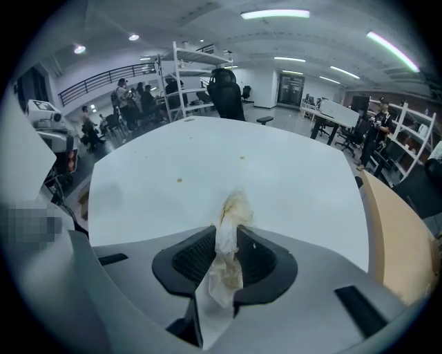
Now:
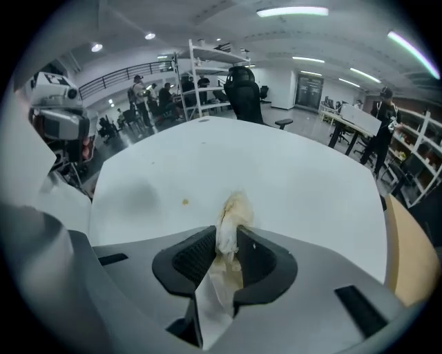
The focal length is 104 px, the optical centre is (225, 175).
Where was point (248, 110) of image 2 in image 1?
[231, 110]
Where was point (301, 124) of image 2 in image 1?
[283, 121]
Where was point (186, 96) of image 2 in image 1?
[170, 98]
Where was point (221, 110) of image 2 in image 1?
[205, 111]
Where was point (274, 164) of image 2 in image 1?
[250, 150]
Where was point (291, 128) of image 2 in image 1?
[274, 125]
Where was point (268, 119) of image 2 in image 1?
[250, 117]
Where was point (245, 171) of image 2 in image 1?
[225, 157]
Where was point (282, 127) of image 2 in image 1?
[264, 124]
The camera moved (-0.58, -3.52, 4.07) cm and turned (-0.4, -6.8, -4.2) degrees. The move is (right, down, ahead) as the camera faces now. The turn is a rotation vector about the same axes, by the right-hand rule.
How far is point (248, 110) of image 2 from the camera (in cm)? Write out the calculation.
In image 1: (231, 110)
Lens distortion: too large to triangulate
Estimated depth: about 83.2 cm
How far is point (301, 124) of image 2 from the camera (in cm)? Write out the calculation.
In image 1: (283, 121)
Lens distortion: too large to triangulate
Estimated depth: about 292.6 cm
